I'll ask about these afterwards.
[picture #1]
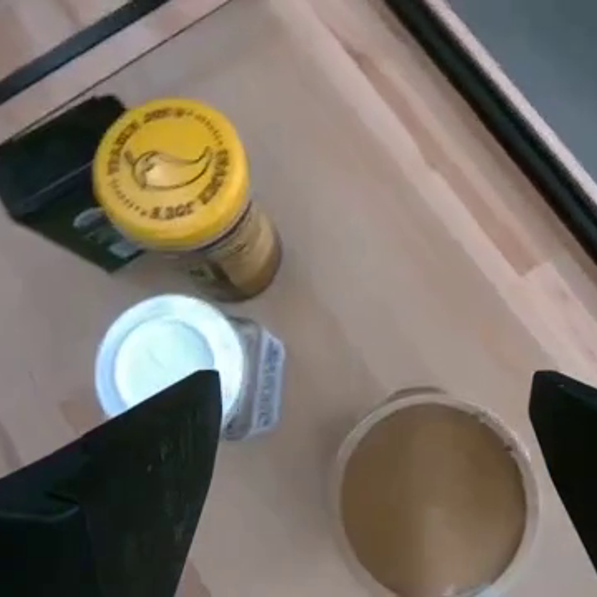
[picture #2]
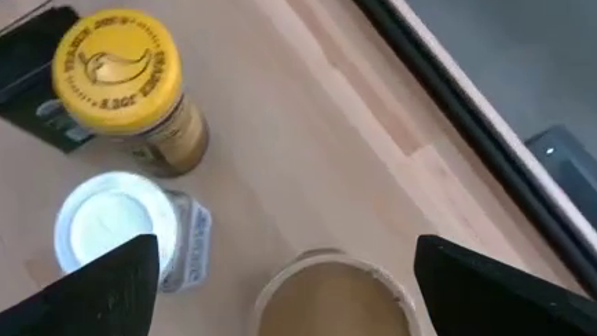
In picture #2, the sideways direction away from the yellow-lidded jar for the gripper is right.
